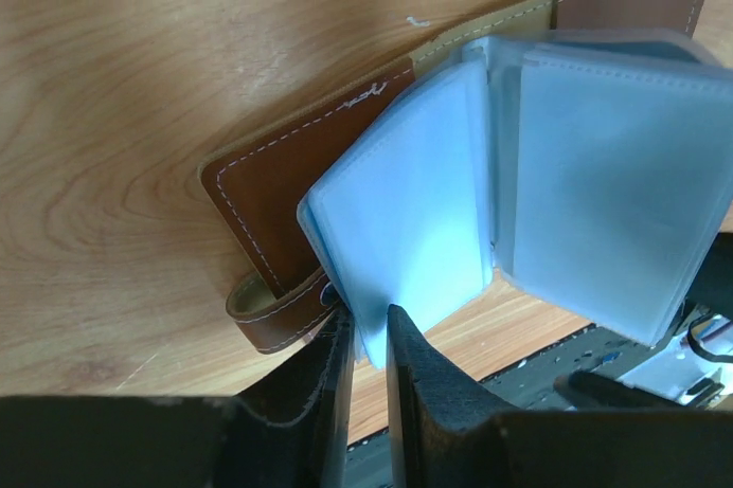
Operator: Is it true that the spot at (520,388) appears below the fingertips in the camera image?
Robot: Yes.
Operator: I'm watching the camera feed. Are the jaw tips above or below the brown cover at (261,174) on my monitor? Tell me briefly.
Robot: In the picture, the jaw tips are below the brown cover at (261,174).
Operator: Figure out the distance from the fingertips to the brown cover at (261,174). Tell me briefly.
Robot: The straight-line distance between the gripper tips and the brown cover at (261,174) is 6.0 cm.
